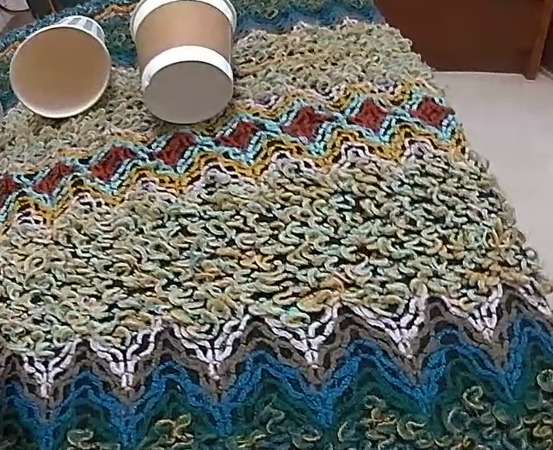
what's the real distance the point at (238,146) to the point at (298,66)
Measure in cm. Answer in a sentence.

The 3D distance between the point at (238,146) and the point at (298,66) comes to 9.1 cm.

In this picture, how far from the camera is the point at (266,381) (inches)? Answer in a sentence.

The camera is separated from the point at (266,381) by 7.3 in.

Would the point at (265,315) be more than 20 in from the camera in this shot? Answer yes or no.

No.

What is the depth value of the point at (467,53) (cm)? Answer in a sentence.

The depth of the point at (467,53) is 142.6 cm.

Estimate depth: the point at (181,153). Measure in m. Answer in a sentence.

From the lens, the point at (181,153) is about 0.280 m away.

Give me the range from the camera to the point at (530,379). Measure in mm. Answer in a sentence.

The point at (530,379) appears at a camera distance of 173 mm.

